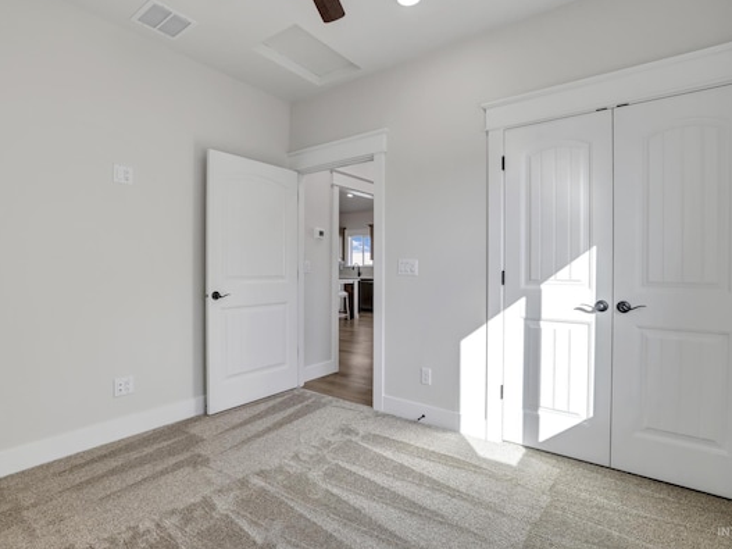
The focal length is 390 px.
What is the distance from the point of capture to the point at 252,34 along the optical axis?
9.20 ft

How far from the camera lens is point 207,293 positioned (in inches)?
123

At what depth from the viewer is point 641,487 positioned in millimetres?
2050

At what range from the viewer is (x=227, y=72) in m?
3.38

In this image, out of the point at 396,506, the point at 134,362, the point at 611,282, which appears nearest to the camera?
the point at 396,506

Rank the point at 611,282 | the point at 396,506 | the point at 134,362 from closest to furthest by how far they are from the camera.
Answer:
the point at 396,506
the point at 611,282
the point at 134,362

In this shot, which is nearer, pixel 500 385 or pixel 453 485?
pixel 453 485

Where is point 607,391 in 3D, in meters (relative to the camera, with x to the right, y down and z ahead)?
(1.41, 0.68, 2.26)

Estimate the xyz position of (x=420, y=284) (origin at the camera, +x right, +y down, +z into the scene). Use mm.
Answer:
(420, 77, 3024)

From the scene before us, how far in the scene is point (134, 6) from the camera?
2.54 metres

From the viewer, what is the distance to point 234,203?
3.30m

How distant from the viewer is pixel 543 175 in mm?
2483

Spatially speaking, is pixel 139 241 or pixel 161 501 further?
pixel 139 241

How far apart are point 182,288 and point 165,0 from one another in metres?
1.92

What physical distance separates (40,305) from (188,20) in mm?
2044

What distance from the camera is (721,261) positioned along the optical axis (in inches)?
76.6

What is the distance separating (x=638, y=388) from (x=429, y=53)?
2655 mm

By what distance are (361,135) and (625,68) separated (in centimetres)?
188

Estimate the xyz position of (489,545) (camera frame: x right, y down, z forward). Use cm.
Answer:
(52, 114, 163)

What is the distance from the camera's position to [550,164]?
8.06 ft

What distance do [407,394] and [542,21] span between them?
8.98 feet

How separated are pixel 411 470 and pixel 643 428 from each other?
1.32m

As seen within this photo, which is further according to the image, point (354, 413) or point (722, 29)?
point (354, 413)
